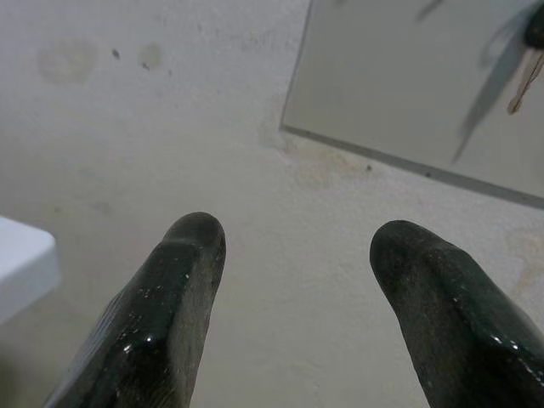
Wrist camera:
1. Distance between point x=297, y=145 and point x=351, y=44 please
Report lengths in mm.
102
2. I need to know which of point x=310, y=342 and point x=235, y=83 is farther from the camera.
point x=310, y=342
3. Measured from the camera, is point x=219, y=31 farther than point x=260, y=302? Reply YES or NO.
NO
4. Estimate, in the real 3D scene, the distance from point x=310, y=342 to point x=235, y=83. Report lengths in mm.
321
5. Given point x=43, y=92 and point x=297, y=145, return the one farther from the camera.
point x=43, y=92
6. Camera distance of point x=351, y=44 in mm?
293
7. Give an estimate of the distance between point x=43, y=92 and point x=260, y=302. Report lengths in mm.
355
